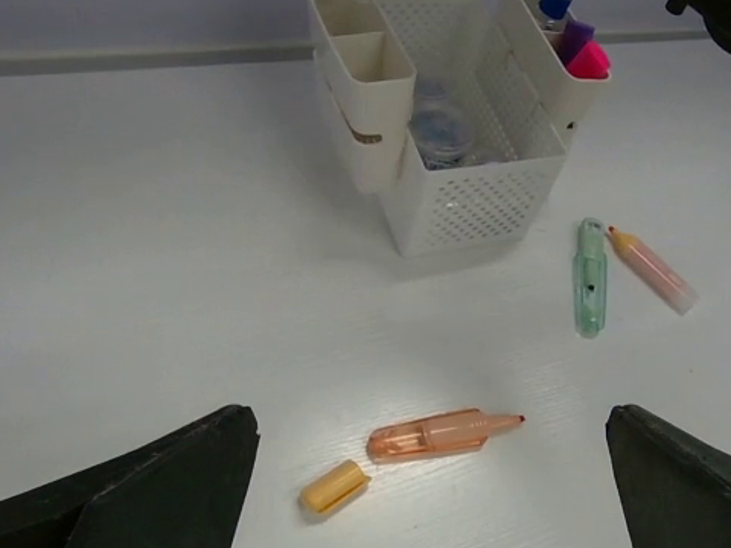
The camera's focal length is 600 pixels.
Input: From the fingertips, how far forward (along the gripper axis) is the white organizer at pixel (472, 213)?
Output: approx. 29.4 centimetres
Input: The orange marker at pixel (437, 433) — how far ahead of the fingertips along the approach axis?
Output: approx. 13.4 centimetres
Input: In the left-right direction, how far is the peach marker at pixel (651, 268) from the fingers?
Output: 18.5 centimetres to the right
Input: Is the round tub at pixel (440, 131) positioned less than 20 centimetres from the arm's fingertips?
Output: no
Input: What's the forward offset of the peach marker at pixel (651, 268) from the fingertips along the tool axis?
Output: approx. 31.4 centimetres
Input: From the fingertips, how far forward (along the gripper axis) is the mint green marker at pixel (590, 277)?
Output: approx. 29.2 centimetres
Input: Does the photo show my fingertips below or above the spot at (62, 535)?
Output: above
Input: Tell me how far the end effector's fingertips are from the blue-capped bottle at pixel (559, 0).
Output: approx. 44.6 centimetres
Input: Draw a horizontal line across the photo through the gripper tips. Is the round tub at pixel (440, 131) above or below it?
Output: above
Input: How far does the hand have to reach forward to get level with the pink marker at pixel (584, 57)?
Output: approx. 37.7 centimetres
